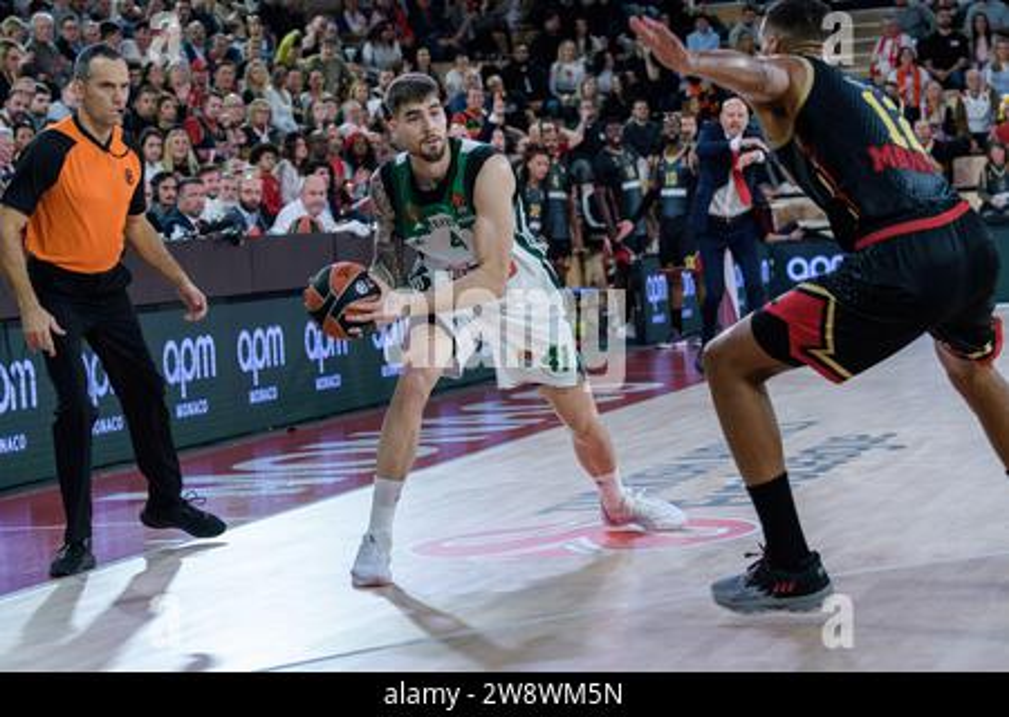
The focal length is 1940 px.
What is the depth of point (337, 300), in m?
6.832
